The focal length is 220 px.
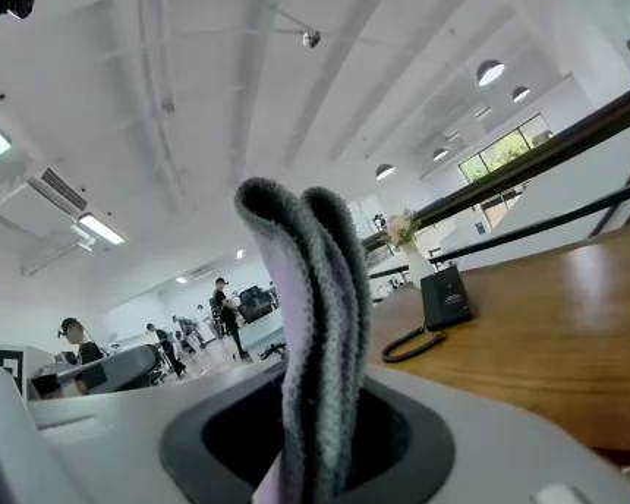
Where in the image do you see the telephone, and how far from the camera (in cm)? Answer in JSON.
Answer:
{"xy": [446, 296], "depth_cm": 68.8}

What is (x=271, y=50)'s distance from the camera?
2.652m

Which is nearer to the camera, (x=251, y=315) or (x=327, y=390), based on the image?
(x=327, y=390)

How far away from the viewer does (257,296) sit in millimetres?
3876

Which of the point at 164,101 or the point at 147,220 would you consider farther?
the point at 147,220

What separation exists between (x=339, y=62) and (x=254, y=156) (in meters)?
2.734

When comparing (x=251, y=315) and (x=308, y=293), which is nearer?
(x=308, y=293)

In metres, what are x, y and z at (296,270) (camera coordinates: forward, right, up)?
(0.080, -0.007, -0.007)

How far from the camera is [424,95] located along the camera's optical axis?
4.519m

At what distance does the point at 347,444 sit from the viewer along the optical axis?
0.221 ft

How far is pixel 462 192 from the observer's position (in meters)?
0.857

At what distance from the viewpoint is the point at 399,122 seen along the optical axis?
542.8 cm

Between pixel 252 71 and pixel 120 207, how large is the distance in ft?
12.326

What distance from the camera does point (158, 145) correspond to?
304.1cm

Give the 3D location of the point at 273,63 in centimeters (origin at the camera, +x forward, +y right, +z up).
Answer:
(290.5, -65.7, 300.3)

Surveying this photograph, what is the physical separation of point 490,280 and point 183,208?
613.5cm

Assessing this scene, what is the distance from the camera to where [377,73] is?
389.5 cm

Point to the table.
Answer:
(580, 321)

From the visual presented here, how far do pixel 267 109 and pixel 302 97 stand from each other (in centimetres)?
76.2
